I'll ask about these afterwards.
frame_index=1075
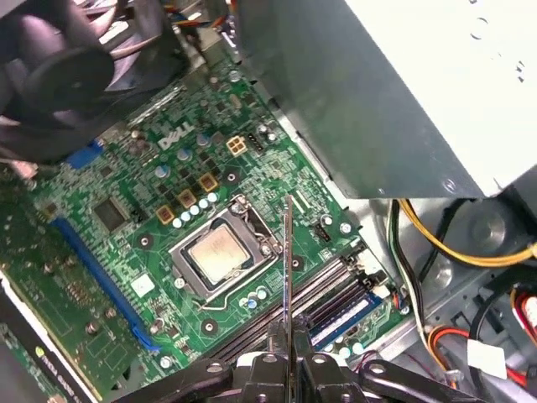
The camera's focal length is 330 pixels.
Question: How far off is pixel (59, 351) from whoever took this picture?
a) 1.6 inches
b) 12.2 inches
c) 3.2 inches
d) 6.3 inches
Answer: d

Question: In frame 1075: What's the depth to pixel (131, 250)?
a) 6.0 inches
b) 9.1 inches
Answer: b

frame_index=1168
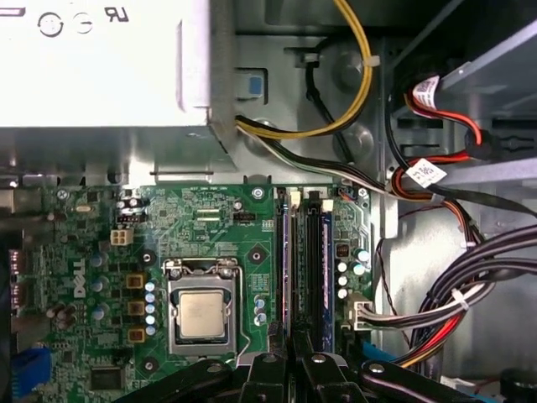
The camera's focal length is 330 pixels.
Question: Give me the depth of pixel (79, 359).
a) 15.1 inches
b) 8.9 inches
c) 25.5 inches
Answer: b

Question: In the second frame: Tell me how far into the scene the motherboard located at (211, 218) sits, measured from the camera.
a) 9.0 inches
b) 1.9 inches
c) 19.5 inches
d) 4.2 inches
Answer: a

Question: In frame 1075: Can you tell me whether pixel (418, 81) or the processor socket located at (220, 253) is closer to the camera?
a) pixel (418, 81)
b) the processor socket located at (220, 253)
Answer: a

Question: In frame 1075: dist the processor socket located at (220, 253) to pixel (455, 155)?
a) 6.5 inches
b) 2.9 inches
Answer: a

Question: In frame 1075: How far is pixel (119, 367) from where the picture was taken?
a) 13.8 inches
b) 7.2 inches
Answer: b

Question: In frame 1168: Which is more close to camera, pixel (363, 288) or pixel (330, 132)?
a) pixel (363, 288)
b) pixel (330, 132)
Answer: b

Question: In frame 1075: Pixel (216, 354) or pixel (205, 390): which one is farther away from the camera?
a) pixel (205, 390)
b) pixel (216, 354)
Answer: b

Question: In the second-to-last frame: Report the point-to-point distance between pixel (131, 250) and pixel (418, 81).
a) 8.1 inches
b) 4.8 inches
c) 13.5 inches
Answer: a

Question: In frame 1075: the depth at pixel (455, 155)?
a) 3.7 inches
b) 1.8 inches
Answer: a

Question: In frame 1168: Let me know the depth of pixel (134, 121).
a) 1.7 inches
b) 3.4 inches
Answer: b

